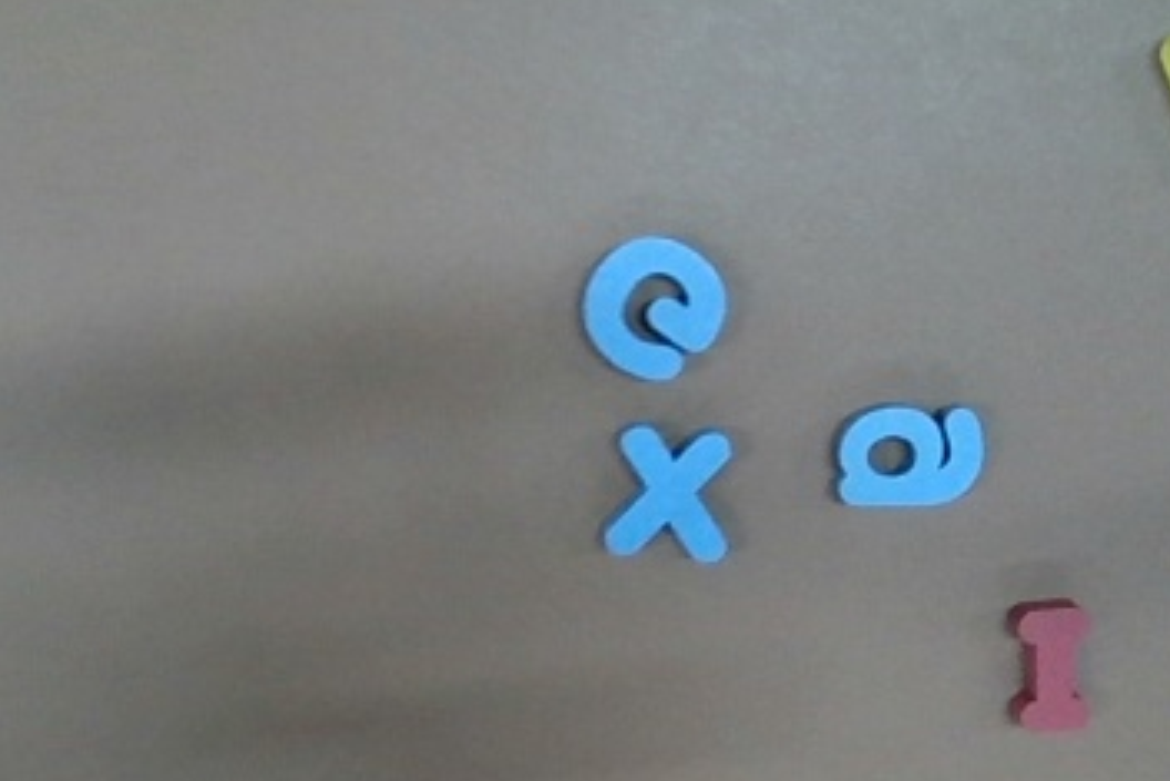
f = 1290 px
> For a 6 cm opening, is the blue curled letter at (683, 317) narrow enough?
yes
> What's the distance from my viewpoint to the blue curled letter at (683, 317)? Answer in cm.
29.9 cm
